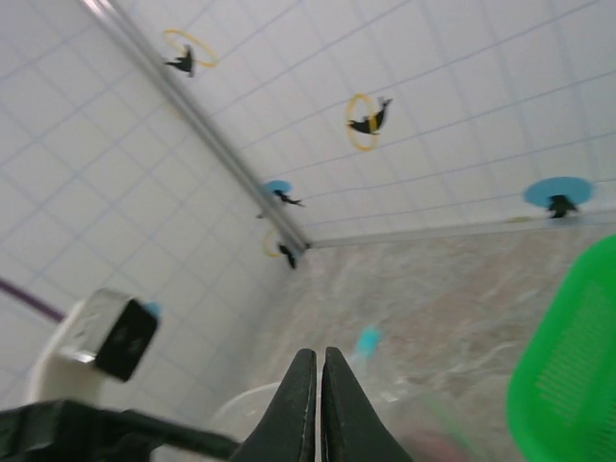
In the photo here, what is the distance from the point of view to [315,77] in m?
0.603

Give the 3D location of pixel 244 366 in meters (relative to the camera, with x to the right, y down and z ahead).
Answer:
(-0.131, 0.264, 0.736)

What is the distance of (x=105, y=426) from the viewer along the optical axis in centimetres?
17.4

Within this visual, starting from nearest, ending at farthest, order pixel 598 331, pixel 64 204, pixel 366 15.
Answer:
1. pixel 598 331
2. pixel 366 15
3. pixel 64 204

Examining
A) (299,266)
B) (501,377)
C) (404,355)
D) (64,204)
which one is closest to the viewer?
(501,377)

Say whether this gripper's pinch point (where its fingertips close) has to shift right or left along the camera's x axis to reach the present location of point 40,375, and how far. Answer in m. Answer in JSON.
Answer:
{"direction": "left", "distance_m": 0.135}

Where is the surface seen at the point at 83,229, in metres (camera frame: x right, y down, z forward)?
(-0.385, -0.003, 0.630)

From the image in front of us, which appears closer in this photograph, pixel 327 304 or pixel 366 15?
pixel 366 15

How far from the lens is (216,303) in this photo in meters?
0.795

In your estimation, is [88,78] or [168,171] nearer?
[88,78]

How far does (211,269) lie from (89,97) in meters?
0.387

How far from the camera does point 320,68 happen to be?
58.7 cm

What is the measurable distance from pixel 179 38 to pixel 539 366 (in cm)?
72.3

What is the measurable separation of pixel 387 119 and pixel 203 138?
400 millimetres

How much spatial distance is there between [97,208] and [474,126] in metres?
0.626

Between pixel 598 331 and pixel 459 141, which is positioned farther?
pixel 459 141

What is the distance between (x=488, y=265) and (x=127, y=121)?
2.217 feet

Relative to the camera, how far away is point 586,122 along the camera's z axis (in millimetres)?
472

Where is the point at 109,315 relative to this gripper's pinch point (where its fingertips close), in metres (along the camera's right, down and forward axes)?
(-0.111, 0.010, 0.106)

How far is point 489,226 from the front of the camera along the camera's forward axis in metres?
0.643

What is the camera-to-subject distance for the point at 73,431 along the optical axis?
161 mm

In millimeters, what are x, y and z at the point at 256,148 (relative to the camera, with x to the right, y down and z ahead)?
(-117, -175, 798)

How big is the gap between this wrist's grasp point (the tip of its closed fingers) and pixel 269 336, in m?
0.693

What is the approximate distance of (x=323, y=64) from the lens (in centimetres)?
58.1

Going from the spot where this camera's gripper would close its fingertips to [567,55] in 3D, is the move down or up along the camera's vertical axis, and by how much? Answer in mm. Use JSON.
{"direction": "up", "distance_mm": 238}

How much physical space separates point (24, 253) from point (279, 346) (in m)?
0.447

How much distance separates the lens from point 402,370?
1.735 feet
